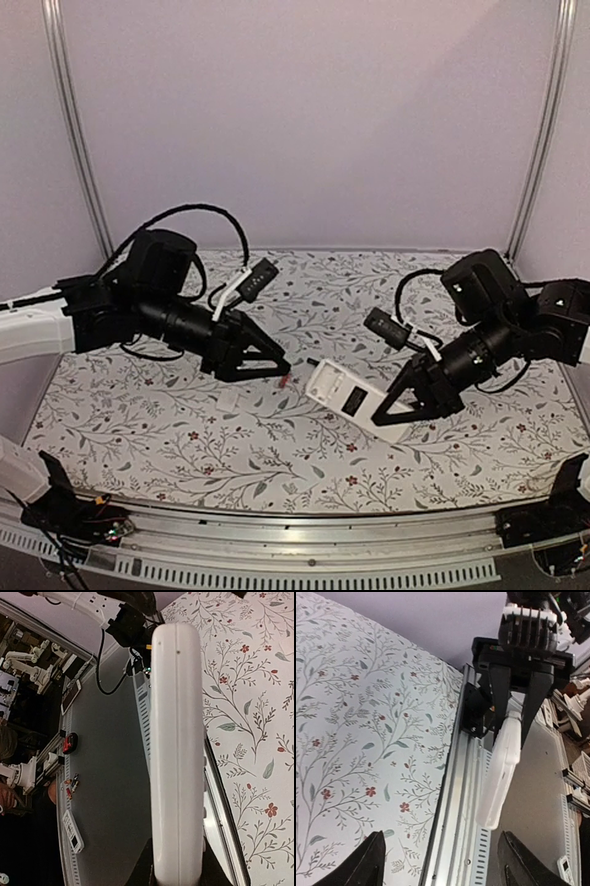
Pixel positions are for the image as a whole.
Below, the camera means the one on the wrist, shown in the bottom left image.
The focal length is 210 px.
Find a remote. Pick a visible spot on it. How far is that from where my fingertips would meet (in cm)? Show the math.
Where the fingertips would meet: pixel (176, 845), depth ≈ 9.3 cm
Remote: pixel (174, 746), depth ≈ 6.0 cm
Forward = object depth - fingertip depth = 6.0 - 9.3 = -3.3 cm
Right of the fingertips ≈ -0.1 cm
Down from the fingertips ≈ -5.0 cm
Distance = sqrt(forward^2 + right^2 + down^2) = sqrt((-3.3)^2 + (-0.1)^2 + (-5.0)^2) = 6.0 cm
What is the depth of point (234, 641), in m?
0.376
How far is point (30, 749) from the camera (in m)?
2.747
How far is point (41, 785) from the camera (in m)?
0.756
